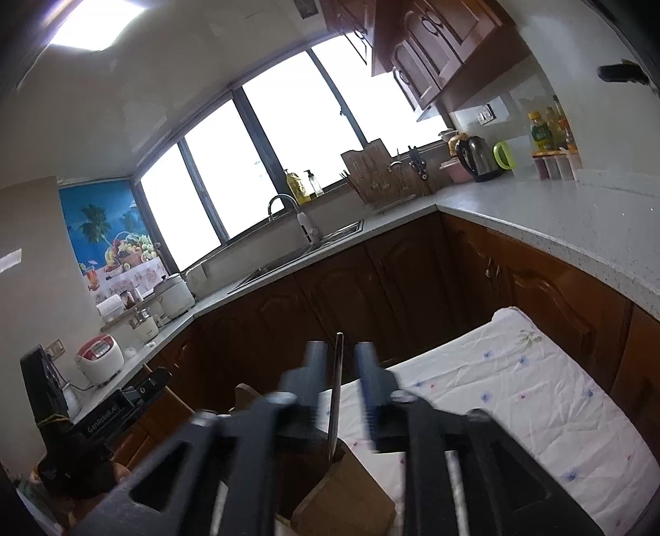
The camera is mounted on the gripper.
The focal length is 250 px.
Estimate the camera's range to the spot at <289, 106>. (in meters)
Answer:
1.392 meters.
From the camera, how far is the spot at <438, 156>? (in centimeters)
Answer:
126.3 centimeters.
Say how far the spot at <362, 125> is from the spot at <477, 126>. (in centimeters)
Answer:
71.3 centimeters.
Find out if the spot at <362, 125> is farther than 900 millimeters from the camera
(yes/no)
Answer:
Yes.
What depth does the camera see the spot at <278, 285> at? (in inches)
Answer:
44.7 inches.
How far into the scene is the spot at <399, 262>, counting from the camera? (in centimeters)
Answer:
98.9 centimeters.
